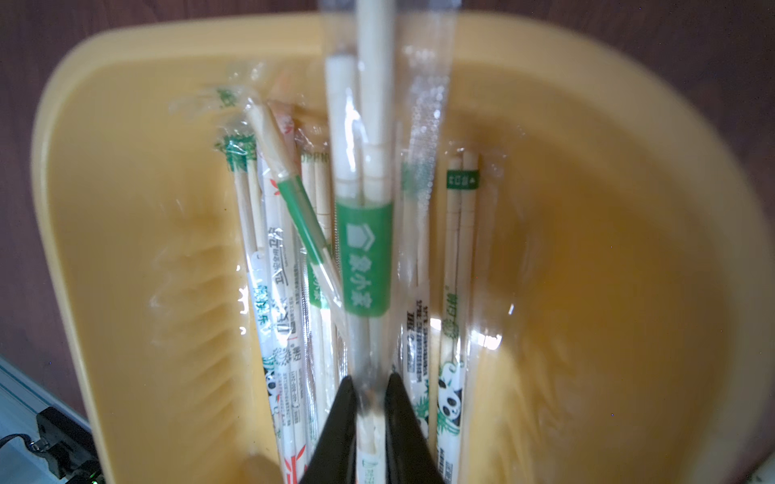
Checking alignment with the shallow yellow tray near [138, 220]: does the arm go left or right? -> Left
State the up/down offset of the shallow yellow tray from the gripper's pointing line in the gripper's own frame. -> 4.9 cm up
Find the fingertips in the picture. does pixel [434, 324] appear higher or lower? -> Higher
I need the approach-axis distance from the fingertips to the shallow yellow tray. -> 2.9 cm
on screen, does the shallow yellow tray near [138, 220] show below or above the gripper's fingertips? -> Above
